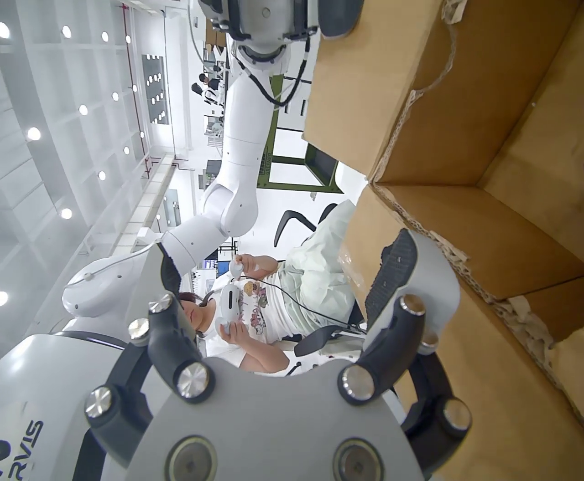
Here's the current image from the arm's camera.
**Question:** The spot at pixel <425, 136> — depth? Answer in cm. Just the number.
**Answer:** 20.5

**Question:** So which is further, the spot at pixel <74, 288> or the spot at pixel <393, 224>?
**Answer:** spot at pixel <74, 288>

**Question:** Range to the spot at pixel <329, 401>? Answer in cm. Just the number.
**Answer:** 5.4

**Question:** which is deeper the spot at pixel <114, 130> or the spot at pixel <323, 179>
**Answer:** spot at pixel <114, 130>

